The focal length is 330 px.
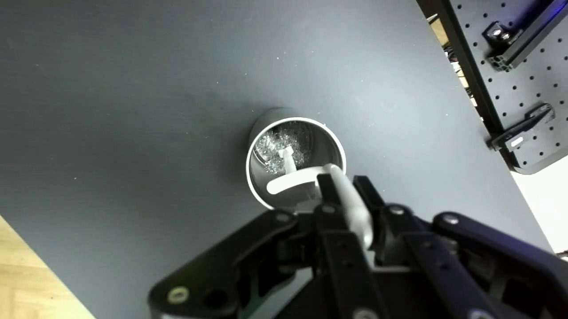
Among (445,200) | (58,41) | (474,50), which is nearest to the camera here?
(58,41)

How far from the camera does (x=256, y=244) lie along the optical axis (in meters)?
0.10

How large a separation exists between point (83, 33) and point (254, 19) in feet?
0.79

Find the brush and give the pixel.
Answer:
(295, 180)

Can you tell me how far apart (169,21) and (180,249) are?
345 mm

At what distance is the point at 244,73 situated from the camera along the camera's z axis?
0.48 m

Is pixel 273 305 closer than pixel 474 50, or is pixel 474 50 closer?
pixel 474 50

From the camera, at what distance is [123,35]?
458 millimetres

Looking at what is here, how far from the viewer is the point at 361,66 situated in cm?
48.7

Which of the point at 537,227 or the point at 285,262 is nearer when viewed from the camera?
the point at 285,262

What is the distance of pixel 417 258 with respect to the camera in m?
0.09

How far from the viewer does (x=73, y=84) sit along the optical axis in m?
0.47

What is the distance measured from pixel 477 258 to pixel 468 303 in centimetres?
4.5

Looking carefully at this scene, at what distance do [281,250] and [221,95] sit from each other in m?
0.40

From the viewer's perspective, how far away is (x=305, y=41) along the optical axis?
0.47 meters

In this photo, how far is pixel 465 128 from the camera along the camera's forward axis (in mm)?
514

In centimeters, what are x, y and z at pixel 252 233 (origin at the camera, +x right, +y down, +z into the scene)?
(-1.1, 2.5, 11.0)

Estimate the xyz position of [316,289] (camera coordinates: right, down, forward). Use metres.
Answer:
(0.008, 0.035, 0.088)
